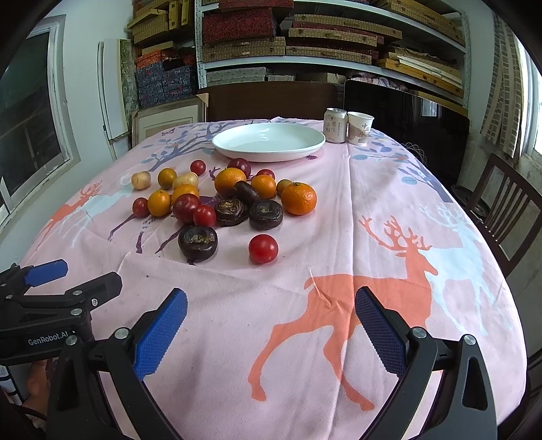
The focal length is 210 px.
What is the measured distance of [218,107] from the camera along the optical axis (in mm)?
1155

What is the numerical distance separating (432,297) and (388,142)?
49.9 cm

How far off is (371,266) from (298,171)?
0.226 meters

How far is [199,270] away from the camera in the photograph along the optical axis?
19.5cm

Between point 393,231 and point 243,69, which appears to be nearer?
point 393,231

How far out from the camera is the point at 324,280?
189 mm

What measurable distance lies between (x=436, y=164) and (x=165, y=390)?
162.3cm

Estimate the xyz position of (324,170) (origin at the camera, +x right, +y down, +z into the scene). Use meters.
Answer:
(0.097, -0.113, 0.369)

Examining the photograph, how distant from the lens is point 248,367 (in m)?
0.130

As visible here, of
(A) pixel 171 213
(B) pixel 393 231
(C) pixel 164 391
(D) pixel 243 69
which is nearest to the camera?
(C) pixel 164 391

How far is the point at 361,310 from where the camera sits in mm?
100

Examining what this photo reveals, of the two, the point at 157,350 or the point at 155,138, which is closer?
the point at 157,350

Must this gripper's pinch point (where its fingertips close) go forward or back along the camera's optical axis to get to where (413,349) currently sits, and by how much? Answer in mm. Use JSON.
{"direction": "back", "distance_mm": 72}

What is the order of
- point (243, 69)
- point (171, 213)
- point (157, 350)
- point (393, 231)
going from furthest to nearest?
point (243, 69)
point (171, 213)
point (393, 231)
point (157, 350)

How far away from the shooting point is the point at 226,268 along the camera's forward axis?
205mm

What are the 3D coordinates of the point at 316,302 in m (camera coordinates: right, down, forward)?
(0.038, 0.063, 0.172)

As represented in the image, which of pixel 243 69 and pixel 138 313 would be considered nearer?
pixel 138 313

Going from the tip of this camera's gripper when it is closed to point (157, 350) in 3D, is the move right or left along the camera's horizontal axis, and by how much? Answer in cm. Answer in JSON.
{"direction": "left", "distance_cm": 5.1}

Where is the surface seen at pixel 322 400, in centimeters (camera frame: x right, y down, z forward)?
(3.5, 11.8, 10.7)

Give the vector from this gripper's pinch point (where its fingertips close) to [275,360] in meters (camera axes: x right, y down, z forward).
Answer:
(0.001, 0.060, 0.005)

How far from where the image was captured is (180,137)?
585 mm

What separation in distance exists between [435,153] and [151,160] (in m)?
1.540

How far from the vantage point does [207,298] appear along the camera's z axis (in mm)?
174

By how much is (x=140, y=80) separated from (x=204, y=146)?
1418 millimetres

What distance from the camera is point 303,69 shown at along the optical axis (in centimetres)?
107.5

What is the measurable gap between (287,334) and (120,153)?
5.628ft

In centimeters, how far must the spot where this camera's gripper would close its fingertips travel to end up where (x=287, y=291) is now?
5.6
